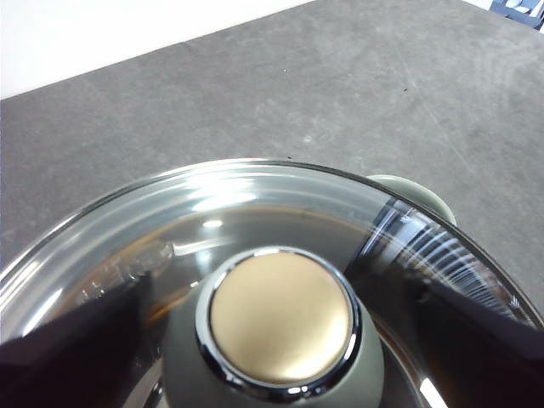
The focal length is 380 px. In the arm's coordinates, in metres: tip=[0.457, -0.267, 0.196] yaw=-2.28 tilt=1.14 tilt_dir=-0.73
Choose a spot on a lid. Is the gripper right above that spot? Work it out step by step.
Lid: at (256, 256)
Spot straight below the gripper: (278, 282)
Offset right in the image ≈ -0.007 m
Offset up in the image ≈ -0.001 m
Image right, in the arm's axes = (cos(yaw), sin(yaw)) = (cos(-2.28), sin(-2.28)) = (-0.651, -0.759)
Image up, in the arm's axes = (-sin(yaw), cos(yaw)) = (0.759, -0.651)
Move = offset right × image right + offset up × image up = -0.007 × (-0.651, -0.759) + (-0.001) × (0.759, -0.651) = (0.004, 0.006) m
Goal = tip + move = (0.457, -0.267) + (0.004, 0.006) = (0.461, -0.261) m
Distance to move = √(0.004² + 0.006²) = 0.007 m
Lined up (within 0.02 m)? 0.007 < 0.02, so yes
